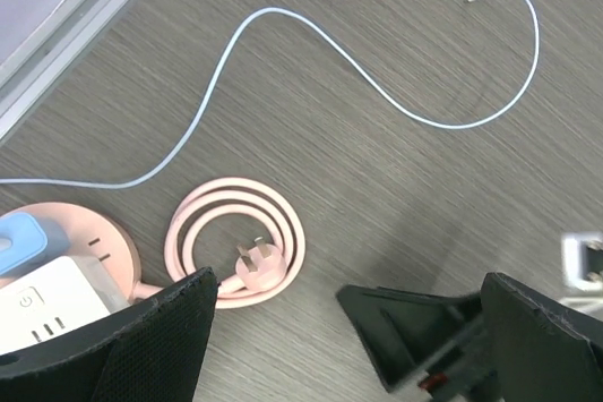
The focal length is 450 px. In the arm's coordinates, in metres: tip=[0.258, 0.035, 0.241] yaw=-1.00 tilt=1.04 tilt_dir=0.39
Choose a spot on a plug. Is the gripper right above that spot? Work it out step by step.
Plug: at (263, 264)
Spot straight below the gripper: (277, 283)
Error right in the picture ≈ -0.011 m
Error up in the picture ≈ 0.014 m
Picture right, in the arm's axes = (cos(yaw), sin(yaw)) = (cos(-1.00), sin(-1.00)) = (0.540, -0.841)
Picture up, in the arm's axes = (-sin(yaw), cos(yaw)) = (0.841, 0.540)
Move = error right * picture right + error up * picture up = -0.011 * (0.540, -0.841) + 0.014 * (0.841, 0.540) = (0.006, 0.017) m
Goal = tip + move = (0.258, 0.035) + (0.006, 0.017) = (0.264, 0.052) m
Distance to move = sqrt(0.006^2 + 0.017^2) = 0.018 m
Lined up (within 0.02 m)? 0.018 < 0.02, so yes
